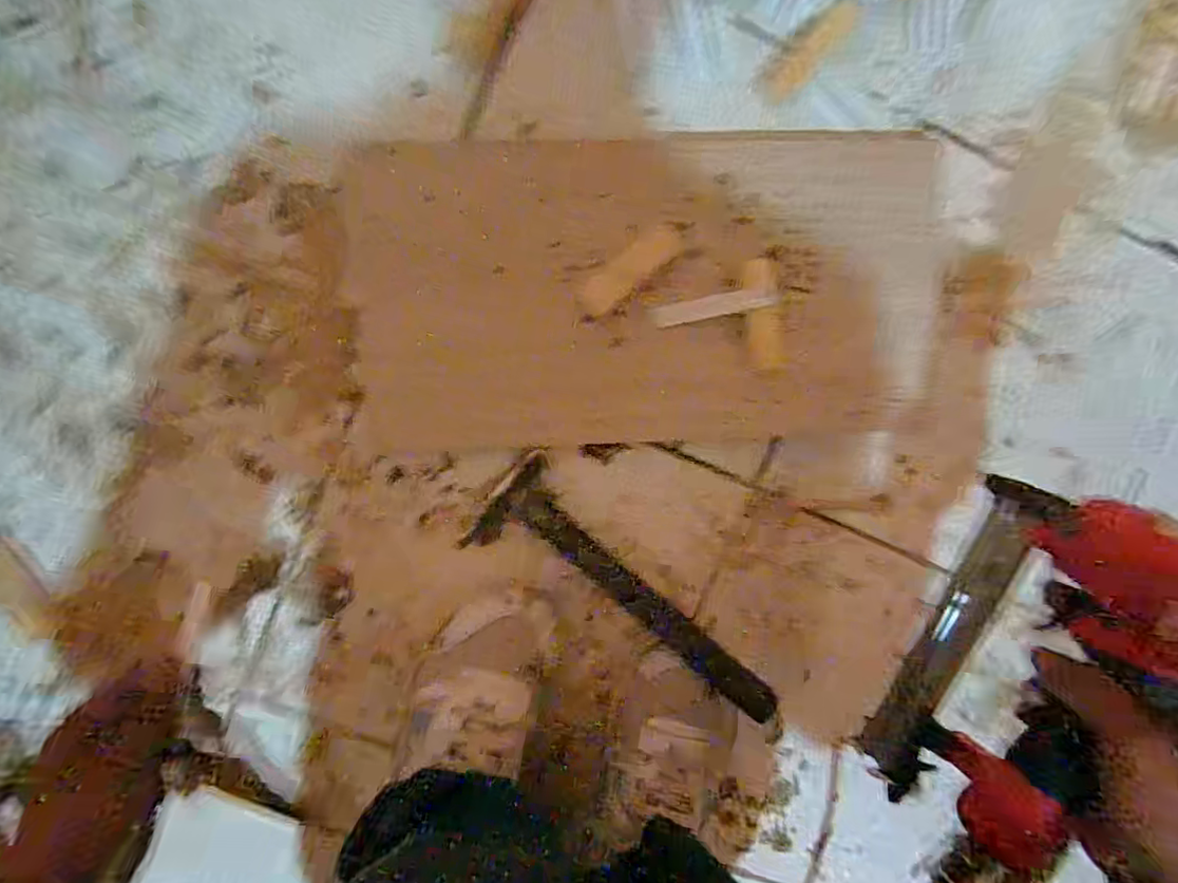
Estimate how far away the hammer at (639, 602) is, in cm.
44.9
